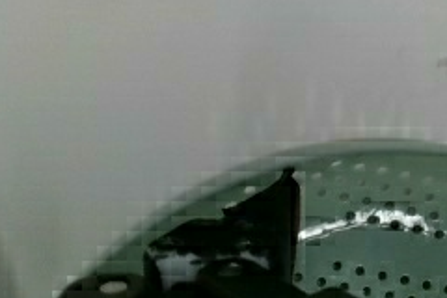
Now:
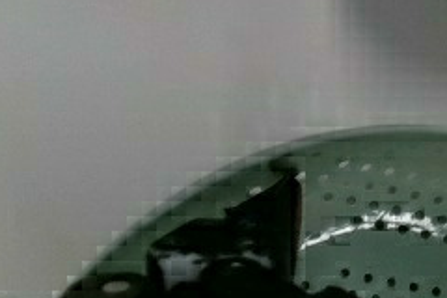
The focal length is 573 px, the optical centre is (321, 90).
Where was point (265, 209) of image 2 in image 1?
on the gripper
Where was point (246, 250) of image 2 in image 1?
on the gripper
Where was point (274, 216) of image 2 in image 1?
on the gripper
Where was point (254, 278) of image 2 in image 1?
on the gripper
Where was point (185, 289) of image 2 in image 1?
on the gripper
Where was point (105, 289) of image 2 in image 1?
on the gripper
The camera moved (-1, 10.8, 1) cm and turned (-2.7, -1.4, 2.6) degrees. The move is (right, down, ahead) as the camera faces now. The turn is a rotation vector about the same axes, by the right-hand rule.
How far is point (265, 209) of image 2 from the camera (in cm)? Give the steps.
Same point in image 1: it moves with the camera, so can't triangulate
Estimated depth ≈ 13.1 cm
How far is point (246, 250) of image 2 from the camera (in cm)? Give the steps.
Same point in image 1: it moves with the camera, so can't triangulate
Estimated depth ≈ 11.2 cm
